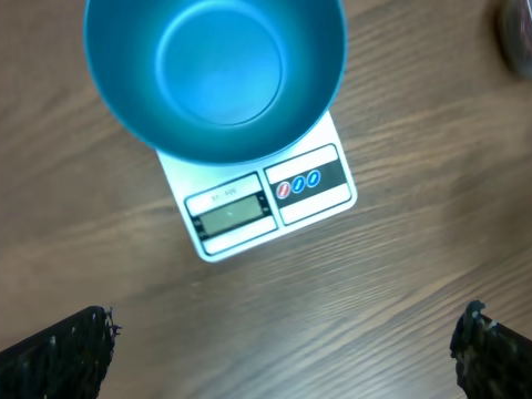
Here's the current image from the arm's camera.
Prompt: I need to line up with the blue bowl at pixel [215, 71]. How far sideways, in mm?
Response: Left: 59 mm

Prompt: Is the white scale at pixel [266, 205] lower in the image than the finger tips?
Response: No

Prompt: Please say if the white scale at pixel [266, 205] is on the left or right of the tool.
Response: Left

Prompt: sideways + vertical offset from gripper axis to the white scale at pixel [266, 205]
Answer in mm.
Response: Left: 19 mm / down: 72 mm

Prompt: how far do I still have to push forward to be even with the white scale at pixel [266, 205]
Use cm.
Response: Approximately 21.3 cm

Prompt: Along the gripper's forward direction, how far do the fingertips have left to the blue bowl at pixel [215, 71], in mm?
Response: Approximately 238 mm

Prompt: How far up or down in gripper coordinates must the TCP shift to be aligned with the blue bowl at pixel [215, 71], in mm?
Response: Up: 38 mm

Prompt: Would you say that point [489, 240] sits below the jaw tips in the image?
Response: No

